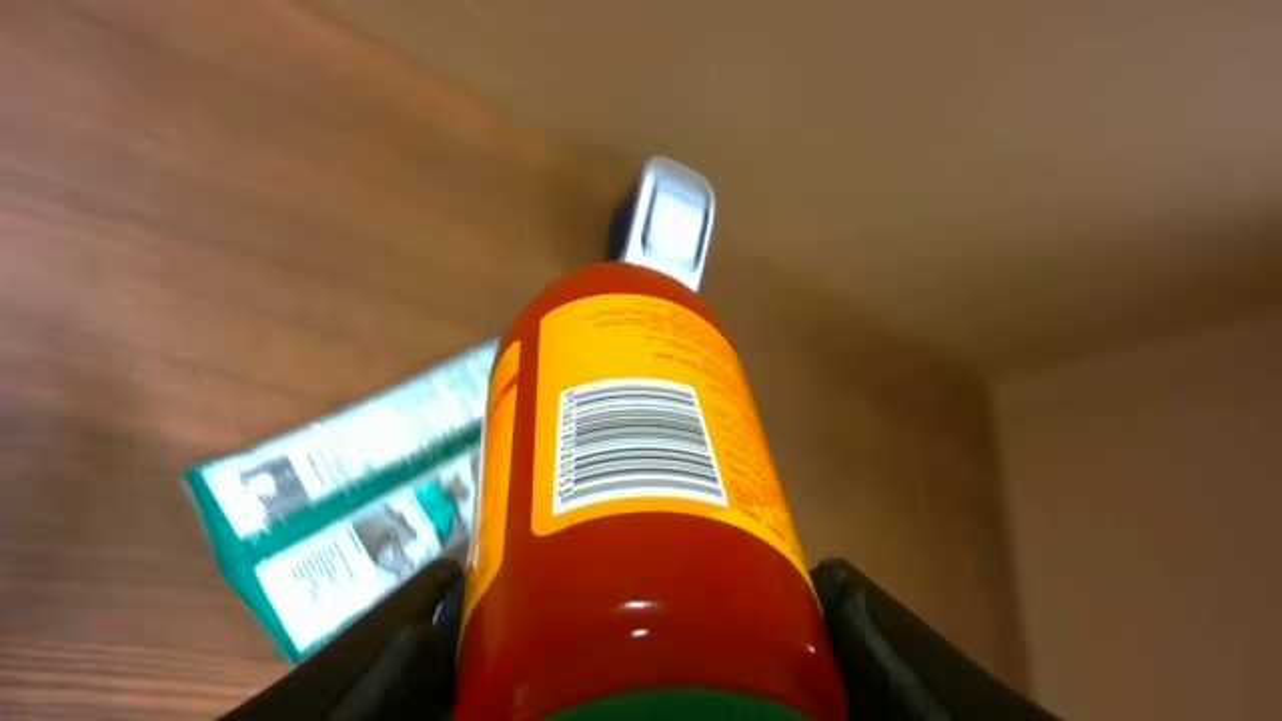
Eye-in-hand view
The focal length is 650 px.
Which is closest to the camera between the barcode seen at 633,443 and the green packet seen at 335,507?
the barcode
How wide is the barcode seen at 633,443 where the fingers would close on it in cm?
about 2.0 cm
